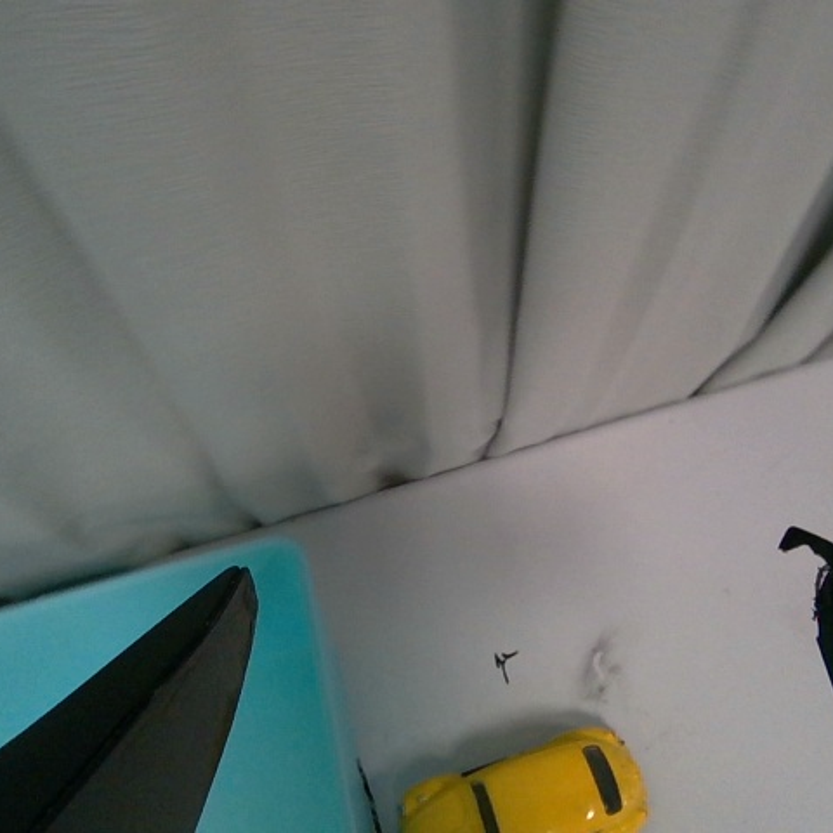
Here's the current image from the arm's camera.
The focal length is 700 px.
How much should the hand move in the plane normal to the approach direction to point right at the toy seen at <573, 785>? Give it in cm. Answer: Right by 3.6 centimeters; down by 18.8 centimeters.
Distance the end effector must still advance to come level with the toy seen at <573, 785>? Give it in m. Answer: 0.087 meters.
